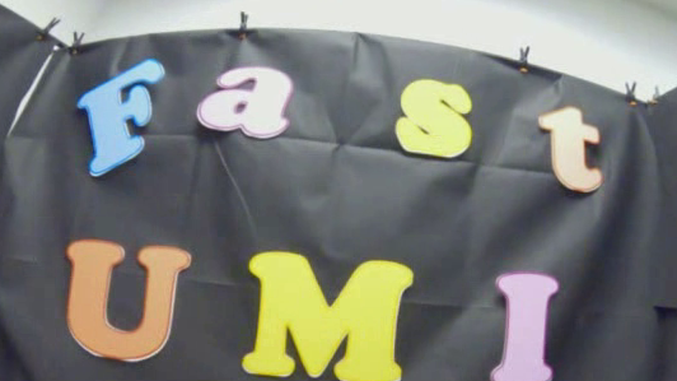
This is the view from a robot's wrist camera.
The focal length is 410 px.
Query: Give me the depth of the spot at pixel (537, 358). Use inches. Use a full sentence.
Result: From the lens, the spot at pixel (537, 358) is about 31.1 in away.
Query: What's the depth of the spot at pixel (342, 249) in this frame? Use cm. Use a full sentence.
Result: In camera coordinates, the spot at pixel (342, 249) has a depth of 91.0 cm.
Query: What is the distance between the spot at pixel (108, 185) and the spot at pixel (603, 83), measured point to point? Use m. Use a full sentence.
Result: The estimated distance from the spot at pixel (603, 83) to the spot at pixel (108, 185) is 1.535 m.
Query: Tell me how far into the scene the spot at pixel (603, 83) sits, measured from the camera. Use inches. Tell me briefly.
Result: The spot at pixel (603, 83) sits 44.2 in from the camera.
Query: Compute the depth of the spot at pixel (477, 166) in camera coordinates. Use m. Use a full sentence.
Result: Looking through the camera, the spot at pixel (477, 166) is about 1.000 m away.
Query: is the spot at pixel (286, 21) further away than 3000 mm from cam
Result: no
